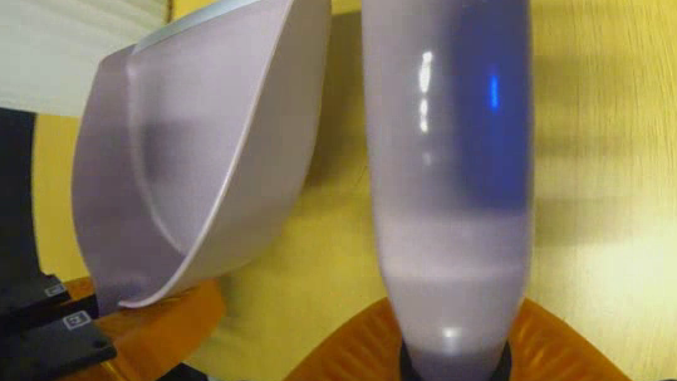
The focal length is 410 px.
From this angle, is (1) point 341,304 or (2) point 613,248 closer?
(2) point 613,248

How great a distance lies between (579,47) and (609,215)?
0.343ft

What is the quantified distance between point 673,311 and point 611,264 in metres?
0.054

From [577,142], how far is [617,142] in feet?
0.072

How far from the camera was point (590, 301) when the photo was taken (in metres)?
0.179

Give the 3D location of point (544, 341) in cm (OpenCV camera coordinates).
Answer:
(5.5, 5.2, 9.9)

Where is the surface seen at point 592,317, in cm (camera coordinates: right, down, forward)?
(13.1, 8.5, 17.9)

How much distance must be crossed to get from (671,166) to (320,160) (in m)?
0.204

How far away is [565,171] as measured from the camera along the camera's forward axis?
7.19 inches

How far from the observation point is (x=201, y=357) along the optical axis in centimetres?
33.0

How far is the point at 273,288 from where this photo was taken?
278 mm

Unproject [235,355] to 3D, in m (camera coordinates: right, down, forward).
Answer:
(-0.094, 0.156, 0.307)

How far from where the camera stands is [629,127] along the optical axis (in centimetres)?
16.2

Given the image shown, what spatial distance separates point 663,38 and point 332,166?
0.213m

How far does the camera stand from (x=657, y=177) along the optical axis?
0.157m

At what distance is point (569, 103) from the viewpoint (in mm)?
179

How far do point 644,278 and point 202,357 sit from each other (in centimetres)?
35.2

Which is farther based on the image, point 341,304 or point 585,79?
point 341,304

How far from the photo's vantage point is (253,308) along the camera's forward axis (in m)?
0.290

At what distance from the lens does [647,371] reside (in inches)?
6.39
